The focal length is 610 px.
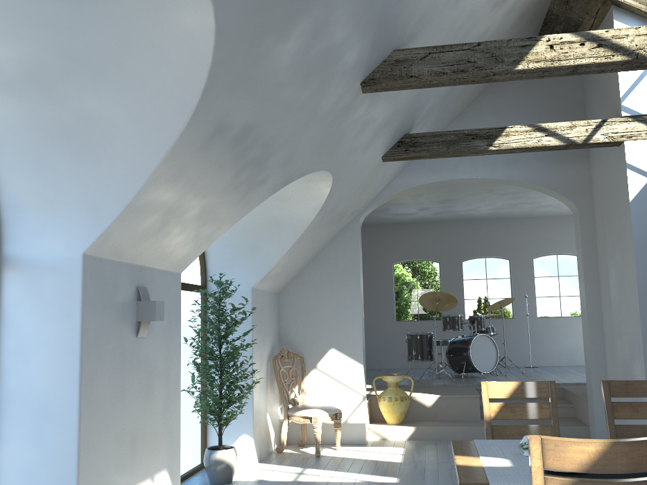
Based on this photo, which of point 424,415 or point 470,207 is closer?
point 424,415

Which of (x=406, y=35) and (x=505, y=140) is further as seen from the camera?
(x=505, y=140)

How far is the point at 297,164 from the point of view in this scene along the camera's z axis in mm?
4685

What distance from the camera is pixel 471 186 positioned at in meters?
9.38

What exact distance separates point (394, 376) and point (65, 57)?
5.72 metres

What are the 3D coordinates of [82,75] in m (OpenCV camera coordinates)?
(-1.16, -0.80, 2.97)

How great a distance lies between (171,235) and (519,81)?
518cm

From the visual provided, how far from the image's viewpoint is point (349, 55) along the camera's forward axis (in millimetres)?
3911

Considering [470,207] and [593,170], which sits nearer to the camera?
[593,170]

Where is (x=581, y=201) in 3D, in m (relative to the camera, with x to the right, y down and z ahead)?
(3.01, -0.47, 7.13)

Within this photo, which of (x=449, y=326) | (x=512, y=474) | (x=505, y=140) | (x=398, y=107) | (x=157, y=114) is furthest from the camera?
(x=449, y=326)

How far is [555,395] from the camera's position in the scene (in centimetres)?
387

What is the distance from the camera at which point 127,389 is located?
3.73 metres

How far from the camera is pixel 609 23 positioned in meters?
6.20

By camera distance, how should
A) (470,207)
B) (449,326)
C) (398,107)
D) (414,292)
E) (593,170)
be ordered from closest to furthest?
(398,107) → (593,170) → (449,326) → (470,207) → (414,292)

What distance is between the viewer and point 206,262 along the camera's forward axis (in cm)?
654

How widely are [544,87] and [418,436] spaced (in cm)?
446

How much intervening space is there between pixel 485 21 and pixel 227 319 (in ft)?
11.7

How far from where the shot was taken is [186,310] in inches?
238

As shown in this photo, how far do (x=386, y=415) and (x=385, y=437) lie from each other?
0.27 m

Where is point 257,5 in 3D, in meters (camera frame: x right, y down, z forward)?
(-0.30, -1.07, 2.79)

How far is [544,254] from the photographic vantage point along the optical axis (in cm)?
1208

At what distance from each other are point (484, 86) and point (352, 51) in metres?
3.91
